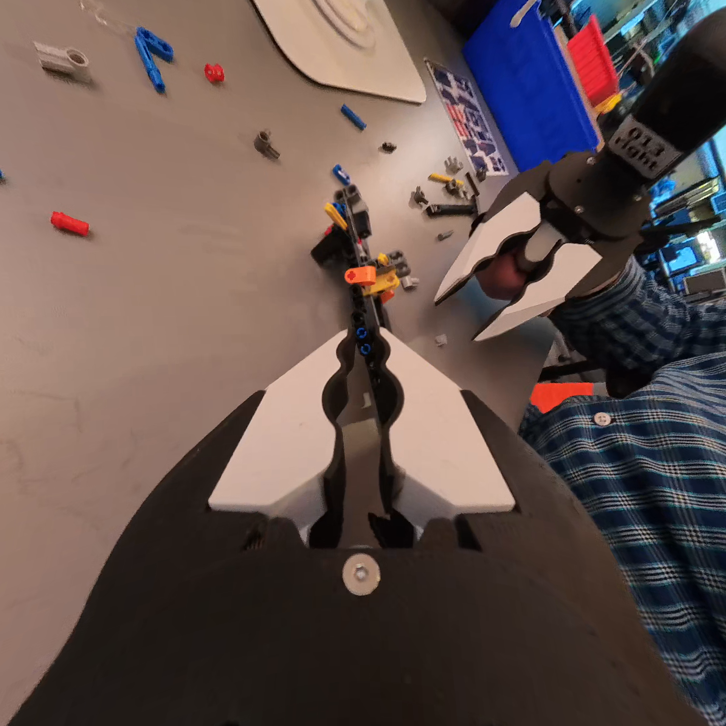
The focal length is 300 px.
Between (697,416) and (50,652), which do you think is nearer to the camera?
(50,652)

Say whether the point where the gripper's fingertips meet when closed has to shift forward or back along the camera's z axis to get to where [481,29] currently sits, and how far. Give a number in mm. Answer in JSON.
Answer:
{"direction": "forward", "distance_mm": 333}

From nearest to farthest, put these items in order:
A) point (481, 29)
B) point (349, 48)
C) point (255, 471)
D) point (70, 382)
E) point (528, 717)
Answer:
point (528, 717) < point (255, 471) < point (70, 382) < point (349, 48) < point (481, 29)

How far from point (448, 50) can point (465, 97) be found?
8.2 cm

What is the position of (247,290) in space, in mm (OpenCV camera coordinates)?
(-60, -38, 158)

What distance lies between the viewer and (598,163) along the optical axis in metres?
0.216

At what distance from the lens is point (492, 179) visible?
0.455 metres

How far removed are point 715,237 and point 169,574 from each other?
6.725 meters

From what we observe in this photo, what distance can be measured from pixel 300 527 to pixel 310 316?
128mm

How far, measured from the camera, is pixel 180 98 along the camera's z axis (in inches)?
6.29

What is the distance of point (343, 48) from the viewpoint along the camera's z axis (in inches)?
10.57

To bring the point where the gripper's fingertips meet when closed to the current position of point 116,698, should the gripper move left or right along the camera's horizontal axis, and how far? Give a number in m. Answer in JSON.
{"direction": "left", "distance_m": 0.031}

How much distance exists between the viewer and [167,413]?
0.122 meters

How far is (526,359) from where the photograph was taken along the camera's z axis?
1.220 ft

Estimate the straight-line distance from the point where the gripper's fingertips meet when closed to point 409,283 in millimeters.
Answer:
108

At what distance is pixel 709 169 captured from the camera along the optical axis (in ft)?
13.314

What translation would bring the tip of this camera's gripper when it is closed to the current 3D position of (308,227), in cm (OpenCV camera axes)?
(-3.5, -7.2, 4.5)

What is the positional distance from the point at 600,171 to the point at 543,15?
0.628 m

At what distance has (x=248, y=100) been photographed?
0.190 metres

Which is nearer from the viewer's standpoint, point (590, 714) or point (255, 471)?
point (590, 714)

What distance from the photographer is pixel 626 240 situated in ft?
0.684

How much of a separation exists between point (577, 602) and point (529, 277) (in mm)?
255

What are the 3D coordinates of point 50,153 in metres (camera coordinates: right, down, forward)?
(-0.122, -0.081, 0.119)

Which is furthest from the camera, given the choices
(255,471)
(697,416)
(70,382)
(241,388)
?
(697,416)

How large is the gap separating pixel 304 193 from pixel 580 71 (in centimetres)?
190.0

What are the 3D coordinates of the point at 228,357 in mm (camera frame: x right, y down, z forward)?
(-63, -3, 144)

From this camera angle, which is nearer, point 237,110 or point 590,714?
point 590,714
